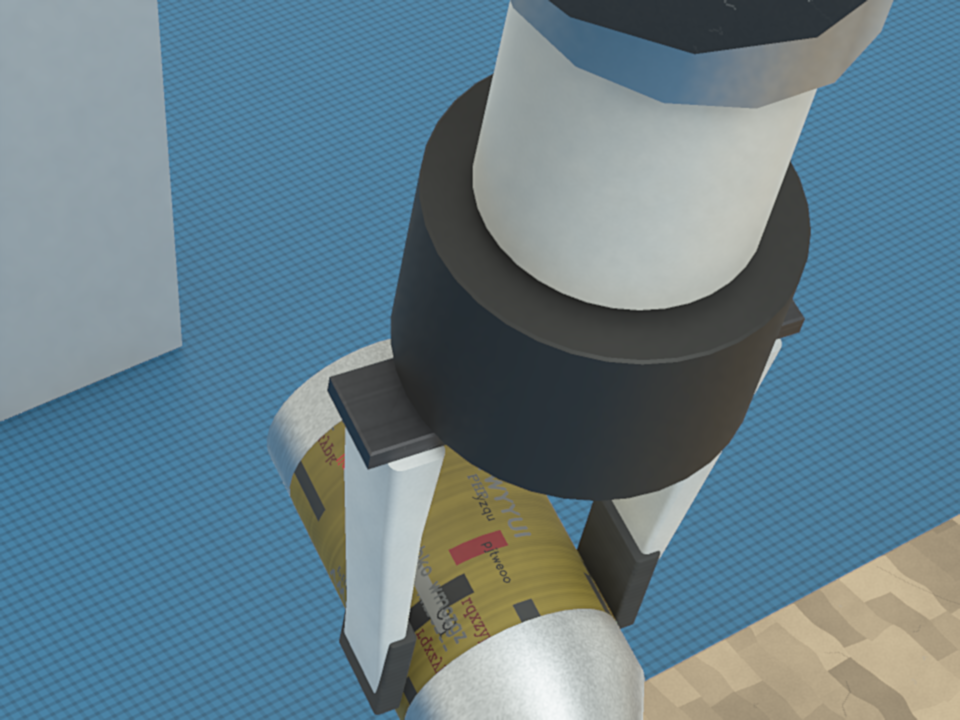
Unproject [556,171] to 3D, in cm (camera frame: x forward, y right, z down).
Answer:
(46.6, 1.4, -3.3)

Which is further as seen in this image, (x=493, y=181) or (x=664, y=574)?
(x=664, y=574)

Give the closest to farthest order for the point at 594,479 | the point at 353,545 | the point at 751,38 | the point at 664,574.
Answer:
the point at 751,38
the point at 594,479
the point at 353,545
the point at 664,574

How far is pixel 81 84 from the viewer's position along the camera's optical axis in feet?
6.848

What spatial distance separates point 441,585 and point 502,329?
0.144 m

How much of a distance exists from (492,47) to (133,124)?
63.9cm

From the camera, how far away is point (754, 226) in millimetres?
485

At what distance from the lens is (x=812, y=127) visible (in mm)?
2594

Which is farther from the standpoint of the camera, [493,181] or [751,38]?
[493,181]

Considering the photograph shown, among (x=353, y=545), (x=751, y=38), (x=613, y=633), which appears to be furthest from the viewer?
(x=613, y=633)

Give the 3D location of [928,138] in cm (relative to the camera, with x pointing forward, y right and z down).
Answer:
(258.3, 43.9, -21.7)

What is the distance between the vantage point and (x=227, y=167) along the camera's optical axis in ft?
8.288

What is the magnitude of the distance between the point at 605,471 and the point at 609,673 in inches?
4.39

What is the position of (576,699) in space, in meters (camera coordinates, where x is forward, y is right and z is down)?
(0.608, 0.022, 0.078)

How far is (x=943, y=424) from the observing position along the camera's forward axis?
225.6cm

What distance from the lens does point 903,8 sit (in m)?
2.764

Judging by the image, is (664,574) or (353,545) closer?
(353,545)

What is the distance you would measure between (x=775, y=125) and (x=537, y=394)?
0.075 metres

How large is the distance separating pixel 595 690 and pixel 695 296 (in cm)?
14.9

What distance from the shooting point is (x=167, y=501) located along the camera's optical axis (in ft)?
7.106

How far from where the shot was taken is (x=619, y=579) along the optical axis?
0.634 meters

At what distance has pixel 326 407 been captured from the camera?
25.52 inches

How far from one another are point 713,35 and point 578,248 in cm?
9.8
